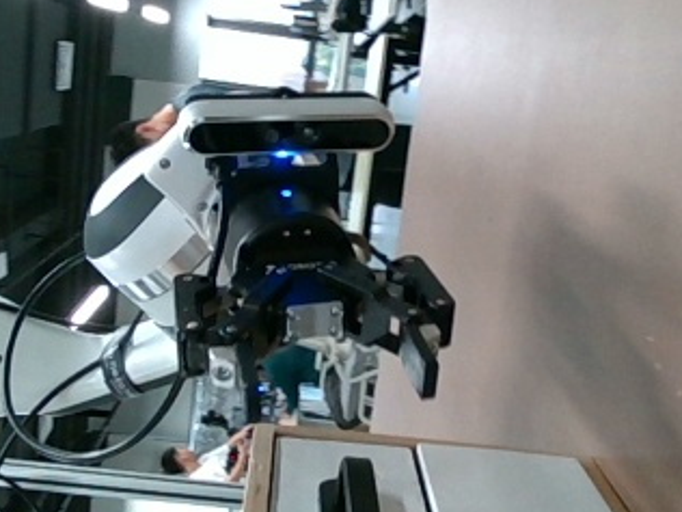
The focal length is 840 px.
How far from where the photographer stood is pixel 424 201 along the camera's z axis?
126.5 cm

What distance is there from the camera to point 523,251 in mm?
712

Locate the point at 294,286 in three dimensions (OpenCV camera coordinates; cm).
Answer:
(-2.6, 1.7, 47.6)

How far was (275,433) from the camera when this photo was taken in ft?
1.574

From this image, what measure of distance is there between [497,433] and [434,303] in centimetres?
28.8

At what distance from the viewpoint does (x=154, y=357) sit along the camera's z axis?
72.7cm

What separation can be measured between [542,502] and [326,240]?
181 mm

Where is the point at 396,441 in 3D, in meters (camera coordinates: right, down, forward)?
(0.032, 0.108, 0.489)

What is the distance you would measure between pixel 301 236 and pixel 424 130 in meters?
0.923

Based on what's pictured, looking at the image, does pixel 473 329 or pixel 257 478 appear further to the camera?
pixel 473 329

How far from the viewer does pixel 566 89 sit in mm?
637

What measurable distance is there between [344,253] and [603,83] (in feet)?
0.757

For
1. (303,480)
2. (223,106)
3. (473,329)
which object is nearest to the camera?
(303,480)

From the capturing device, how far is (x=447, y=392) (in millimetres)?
952

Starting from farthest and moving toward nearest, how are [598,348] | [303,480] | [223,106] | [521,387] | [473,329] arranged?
[473,329]
[521,387]
[598,348]
[223,106]
[303,480]

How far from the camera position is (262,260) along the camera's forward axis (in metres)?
0.453

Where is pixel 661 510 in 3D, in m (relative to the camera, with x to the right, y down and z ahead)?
(0.161, 0.128, 0.415)

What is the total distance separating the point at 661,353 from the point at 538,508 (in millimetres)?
103

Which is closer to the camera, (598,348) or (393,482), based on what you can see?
(393,482)

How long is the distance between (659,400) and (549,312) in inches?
7.68

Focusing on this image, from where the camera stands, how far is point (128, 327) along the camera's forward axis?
2.465 feet

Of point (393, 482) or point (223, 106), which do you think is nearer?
point (393, 482)

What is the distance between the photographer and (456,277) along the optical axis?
98.0 cm
